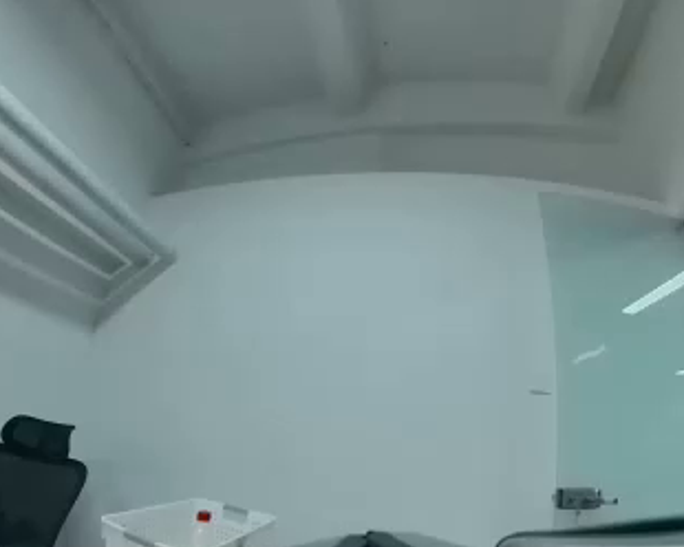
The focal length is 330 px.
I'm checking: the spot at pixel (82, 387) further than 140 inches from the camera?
nope
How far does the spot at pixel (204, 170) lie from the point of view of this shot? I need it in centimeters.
about 227.8 centimeters
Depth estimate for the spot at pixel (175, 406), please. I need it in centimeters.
about 138.9 centimeters
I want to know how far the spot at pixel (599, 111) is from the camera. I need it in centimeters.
about 208.2 centimeters
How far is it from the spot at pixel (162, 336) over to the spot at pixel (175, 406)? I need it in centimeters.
about 38.7 centimeters
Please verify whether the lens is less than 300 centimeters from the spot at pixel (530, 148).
yep
